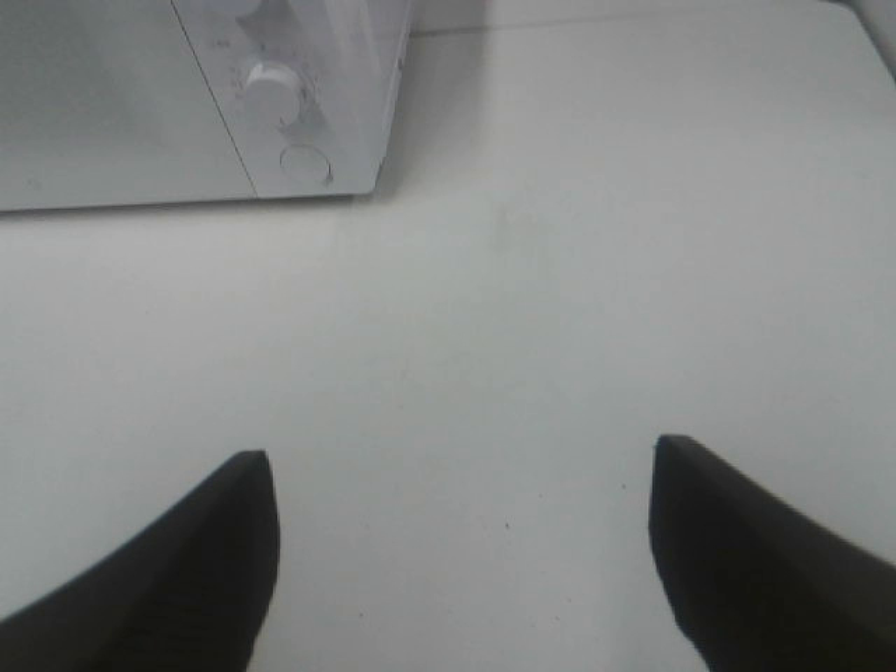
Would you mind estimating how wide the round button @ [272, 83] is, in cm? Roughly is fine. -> about 4 cm
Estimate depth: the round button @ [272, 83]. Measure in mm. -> about 442 mm
